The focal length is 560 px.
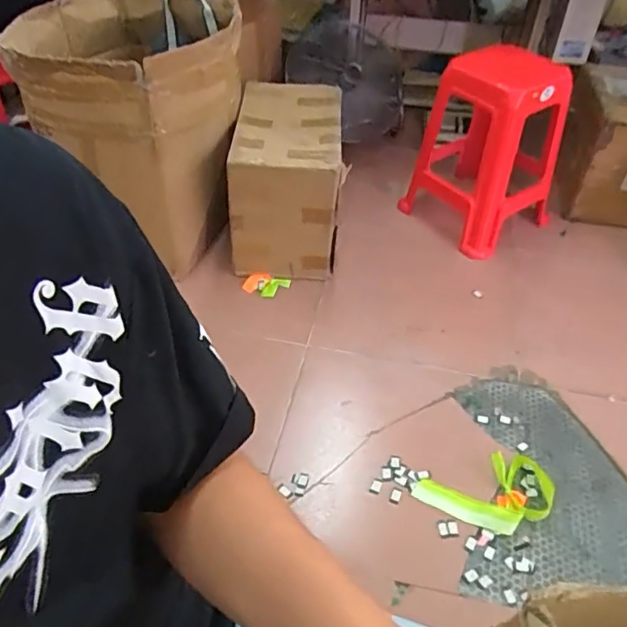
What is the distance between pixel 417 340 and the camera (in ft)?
5.247

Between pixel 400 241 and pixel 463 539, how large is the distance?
99.8cm

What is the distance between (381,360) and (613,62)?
172.0 cm

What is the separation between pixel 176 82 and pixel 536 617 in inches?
51.52

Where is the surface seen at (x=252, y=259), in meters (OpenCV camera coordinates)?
(-0.182, -0.161, 1.687)

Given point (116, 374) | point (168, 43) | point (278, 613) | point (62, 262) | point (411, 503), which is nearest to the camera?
point (62, 262)

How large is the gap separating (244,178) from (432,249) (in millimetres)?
698

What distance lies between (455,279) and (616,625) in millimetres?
1124

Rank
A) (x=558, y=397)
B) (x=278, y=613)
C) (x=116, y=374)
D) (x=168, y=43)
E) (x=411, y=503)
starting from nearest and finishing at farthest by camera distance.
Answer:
(x=116, y=374) → (x=278, y=613) → (x=411, y=503) → (x=558, y=397) → (x=168, y=43)

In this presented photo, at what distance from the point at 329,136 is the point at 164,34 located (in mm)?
596

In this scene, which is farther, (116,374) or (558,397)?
(558,397)

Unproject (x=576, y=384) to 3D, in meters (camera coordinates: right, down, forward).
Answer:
(0.690, 0.185, 1.473)

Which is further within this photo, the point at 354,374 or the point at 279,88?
the point at 279,88

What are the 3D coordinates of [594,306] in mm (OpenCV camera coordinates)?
(833, -22, 1662)

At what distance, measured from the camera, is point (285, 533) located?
36.8 cm

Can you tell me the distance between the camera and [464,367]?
60.20 inches

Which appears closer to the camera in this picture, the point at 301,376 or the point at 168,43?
the point at 301,376

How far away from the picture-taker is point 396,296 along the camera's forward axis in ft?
5.617

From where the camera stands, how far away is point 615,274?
1754 mm

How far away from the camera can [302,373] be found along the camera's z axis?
4.940 ft

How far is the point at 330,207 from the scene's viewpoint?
60.28 inches

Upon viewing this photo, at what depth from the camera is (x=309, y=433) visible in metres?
1.378

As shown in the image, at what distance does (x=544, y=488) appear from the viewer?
4.146 ft
